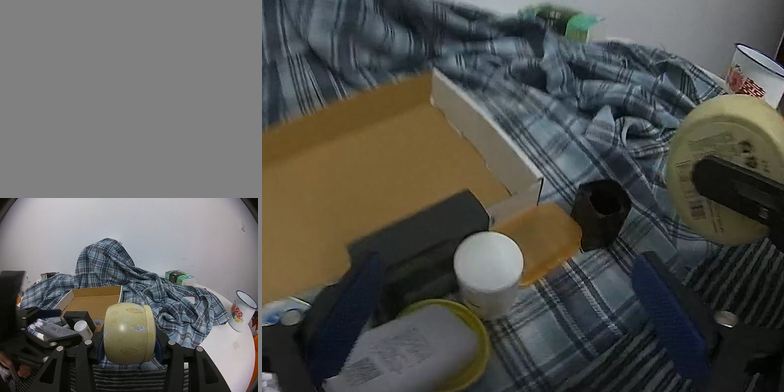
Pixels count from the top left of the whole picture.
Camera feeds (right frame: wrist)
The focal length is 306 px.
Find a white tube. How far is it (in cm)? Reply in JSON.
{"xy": [405, 352], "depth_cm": 11.2}
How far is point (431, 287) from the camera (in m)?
0.16
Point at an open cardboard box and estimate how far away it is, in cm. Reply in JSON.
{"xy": [351, 178], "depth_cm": 24.3}
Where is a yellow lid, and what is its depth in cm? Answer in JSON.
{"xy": [470, 347], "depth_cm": 13.4}
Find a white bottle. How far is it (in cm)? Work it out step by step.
Pixel: (490, 268)
Edge pixels: (453, 264), (518, 283)
Apparent size = √((518 − 453)² + (283 − 264)²) = 68 px
Actual size ≈ 3.1 cm
Depth = focal length × actual size / apparent size = 306 × 3.1 / 68 = 14.0 cm
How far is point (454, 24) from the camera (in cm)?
32.3
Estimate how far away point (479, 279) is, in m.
0.13
